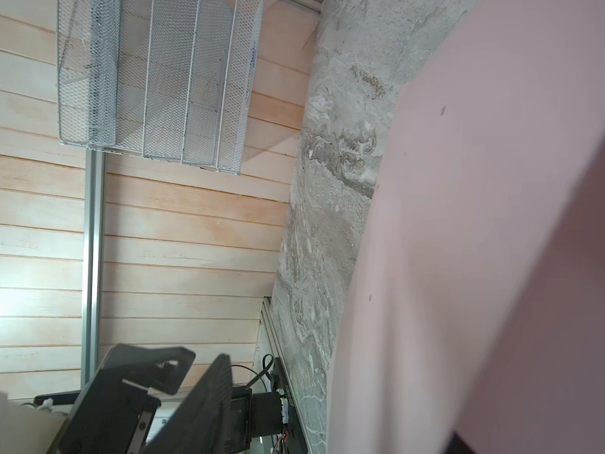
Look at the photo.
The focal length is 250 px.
[request] how far away is the point at (325, 205) from the camera in this shot
(Unit: m)
[reply] 0.424 m
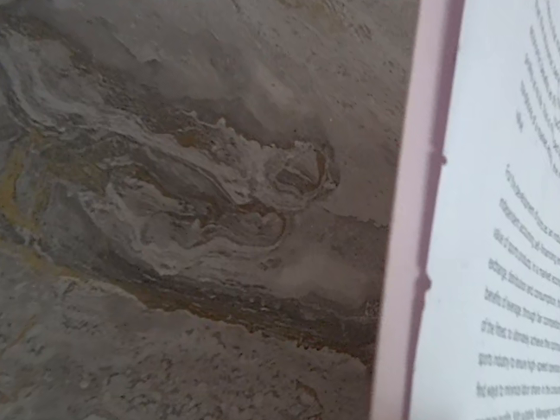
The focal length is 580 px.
[request] how far away is the point at (201, 135) from the camera in this shot
(Unit: m)
[reply] 0.197 m
